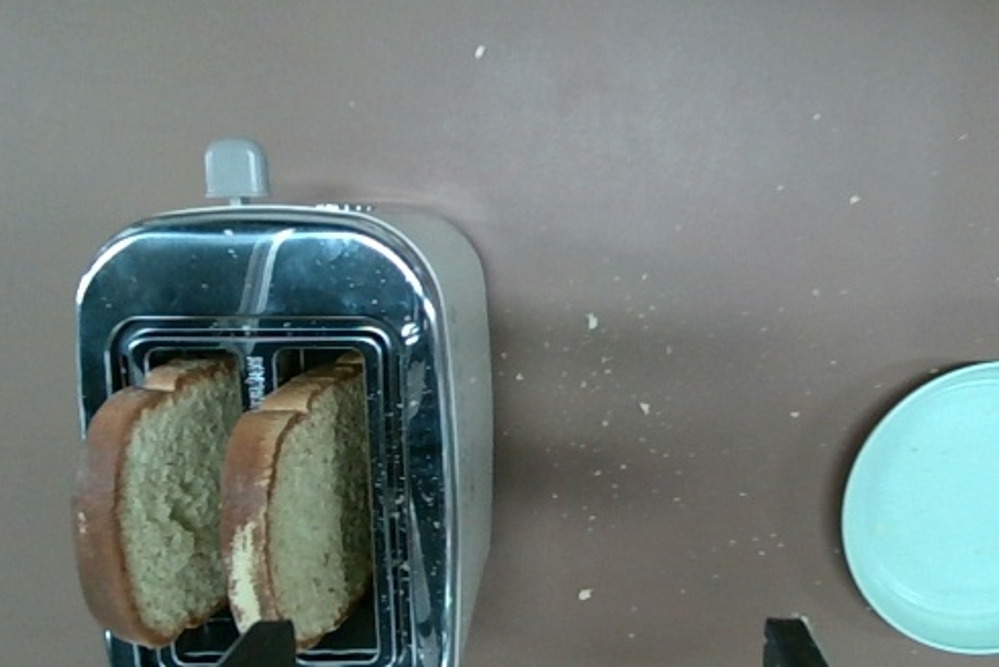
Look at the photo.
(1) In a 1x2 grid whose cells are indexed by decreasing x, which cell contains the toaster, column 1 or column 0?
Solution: column 1
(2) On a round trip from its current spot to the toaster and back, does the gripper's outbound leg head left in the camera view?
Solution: yes
